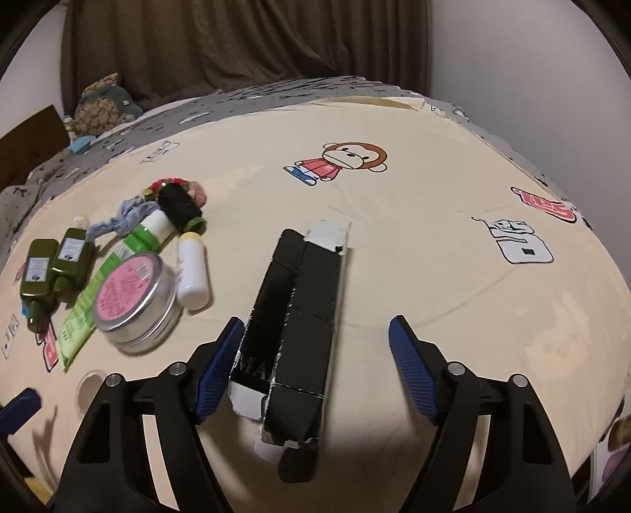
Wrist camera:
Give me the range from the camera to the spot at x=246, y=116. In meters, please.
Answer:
about 0.422 m
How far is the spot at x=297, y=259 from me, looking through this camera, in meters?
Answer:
about 0.118 m
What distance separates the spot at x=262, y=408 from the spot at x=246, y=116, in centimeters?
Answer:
about 50.4 cm
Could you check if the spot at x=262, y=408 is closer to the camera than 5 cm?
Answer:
nope
